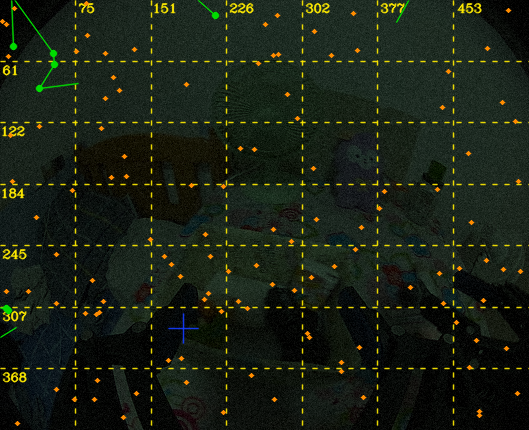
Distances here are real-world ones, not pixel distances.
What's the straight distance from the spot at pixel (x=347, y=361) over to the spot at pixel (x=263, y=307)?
roughly 12.4 cm
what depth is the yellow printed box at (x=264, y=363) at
Its depth is about 13.1 cm.
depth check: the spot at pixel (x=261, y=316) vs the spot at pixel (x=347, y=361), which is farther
The spot at pixel (x=261, y=316) is more distant.
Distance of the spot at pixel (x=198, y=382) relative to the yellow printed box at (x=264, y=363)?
The distance is about 12.3 cm.
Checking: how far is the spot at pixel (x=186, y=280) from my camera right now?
The spot at pixel (x=186, y=280) sits about 21.7 cm away.
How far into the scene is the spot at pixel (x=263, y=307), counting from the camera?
Close to 23.8 cm.
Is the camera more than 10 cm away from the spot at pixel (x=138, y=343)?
No
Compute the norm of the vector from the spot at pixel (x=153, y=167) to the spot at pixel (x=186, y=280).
About 63.9 cm, straight-line.
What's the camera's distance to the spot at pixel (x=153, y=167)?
66.6 cm or so.
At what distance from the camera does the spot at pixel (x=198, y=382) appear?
Its depth is about 18.1 cm.
